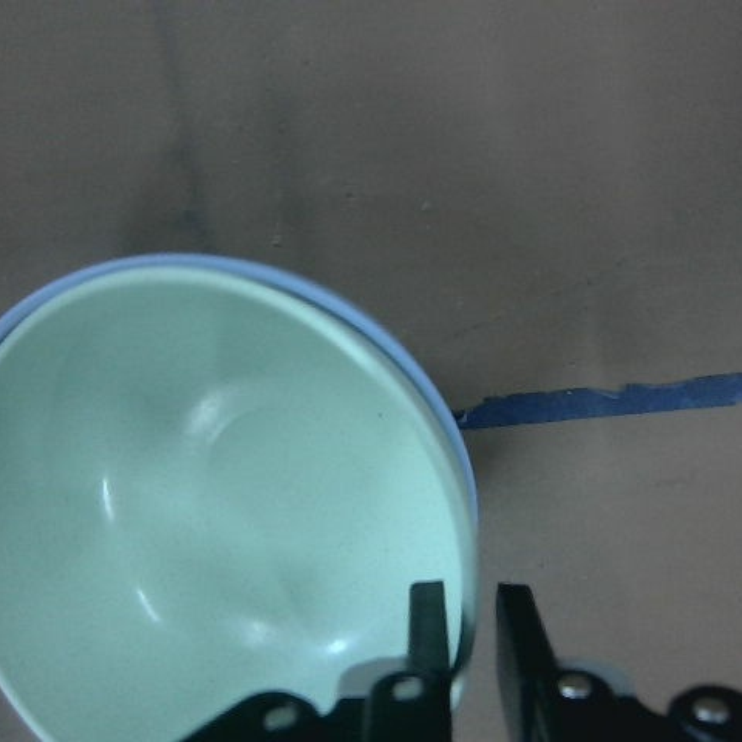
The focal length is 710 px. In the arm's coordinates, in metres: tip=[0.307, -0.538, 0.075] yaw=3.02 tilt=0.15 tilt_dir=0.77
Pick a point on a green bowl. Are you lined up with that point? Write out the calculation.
Green bowl: pixel (181, 495)
Spot straight below the gripper: (472, 622)
Error right in the picture ~ -0.089 m
Error up in the picture ~ 0.010 m
Picture right, in the arm's axes = (cos(yaw), sin(yaw)) = (cos(3.02), sin(3.02)) = (-0.993, 0.121)
Picture up, in the arm's axes = (-sin(yaw), cos(yaw)) = (-0.121, -0.993)
Move = error right * picture right + error up * picture up = -0.089 * (-0.993, 0.121) + 0.010 * (-0.121, -0.993) = (0.087, -0.021) m
Target = tip + move = (0.307, -0.538) + (0.087, -0.021) = (0.394, -0.559) m
Length of the move = sqrt(0.087**2 + (-0.021)**2) = 0.089 m
Lined up (within 0.02 m)? 0.089 >= 0.02, so no
